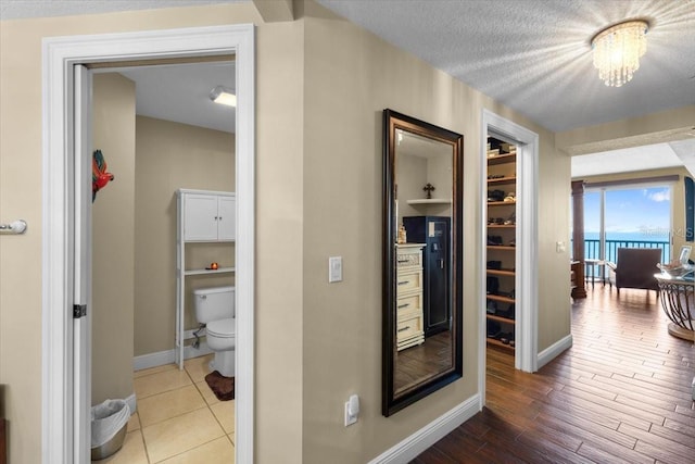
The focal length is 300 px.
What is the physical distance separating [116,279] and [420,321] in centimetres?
211

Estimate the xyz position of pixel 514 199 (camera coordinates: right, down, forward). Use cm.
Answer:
(188, -37, 340)

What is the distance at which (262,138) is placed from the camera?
4.50ft

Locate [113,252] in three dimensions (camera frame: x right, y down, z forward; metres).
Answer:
(-1.62, 0.14, 2.10)

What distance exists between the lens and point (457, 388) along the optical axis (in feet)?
7.01

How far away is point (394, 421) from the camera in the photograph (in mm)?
1728

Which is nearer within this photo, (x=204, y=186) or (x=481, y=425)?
(x=481, y=425)

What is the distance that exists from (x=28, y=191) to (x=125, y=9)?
987 mm

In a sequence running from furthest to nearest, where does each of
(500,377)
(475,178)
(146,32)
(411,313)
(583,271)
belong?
(583,271), (500,377), (475,178), (411,313), (146,32)

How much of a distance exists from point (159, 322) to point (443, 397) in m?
2.69

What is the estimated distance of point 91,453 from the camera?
1.74 metres

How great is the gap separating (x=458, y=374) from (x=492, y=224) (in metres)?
2.05

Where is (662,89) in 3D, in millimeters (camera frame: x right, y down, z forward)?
(2350, -1060, 2250)

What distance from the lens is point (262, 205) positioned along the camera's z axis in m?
1.38

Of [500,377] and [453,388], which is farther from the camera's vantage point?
[500,377]

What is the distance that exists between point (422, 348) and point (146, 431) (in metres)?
1.94

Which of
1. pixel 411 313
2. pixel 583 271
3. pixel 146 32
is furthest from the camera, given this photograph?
pixel 583 271

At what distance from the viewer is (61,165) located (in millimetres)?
1452

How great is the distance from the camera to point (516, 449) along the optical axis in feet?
6.18

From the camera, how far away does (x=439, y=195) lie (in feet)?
6.73

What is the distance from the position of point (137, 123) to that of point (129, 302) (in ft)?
5.70

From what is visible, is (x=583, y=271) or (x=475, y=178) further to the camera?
(x=583, y=271)

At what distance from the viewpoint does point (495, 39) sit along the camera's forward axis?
165 centimetres
